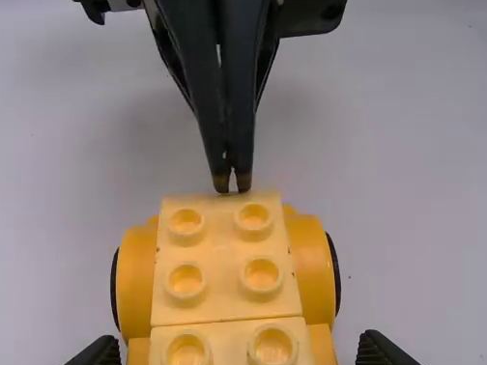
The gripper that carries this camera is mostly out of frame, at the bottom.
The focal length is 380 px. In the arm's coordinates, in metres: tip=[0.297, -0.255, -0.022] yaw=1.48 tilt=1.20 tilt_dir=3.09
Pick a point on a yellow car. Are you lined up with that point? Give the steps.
Yellow car: pixel (227, 301)
Going straight down, the gripper lands at: (240, 354)
Offset right in the image ≈ 0.000 m
Offset up in the image ≈ 0.002 m
Image right, in the arm's axes = (cos(yaw), sin(yaw)) = (cos(1.48), sin(1.48)) = (0.091, 0.996)
Image up, in the arm's axes = (-sin(yaw), cos(yaw)) = (-0.996, 0.091)
Move = offset right × image right + offset up × image up = 0.000 × (0.091, 0.996) + 0.002 × (-0.996, 0.091) = (-0.002, 0.000) m
New position = tip + move = (0.297, -0.255) + (-0.002, 0.000) = (0.295, -0.255) m
Distance to move = √((-0.002)² + 0.000²) = 0.002 m
Lined up (within 0.02 m)? 0.002 < 0.02, so yes
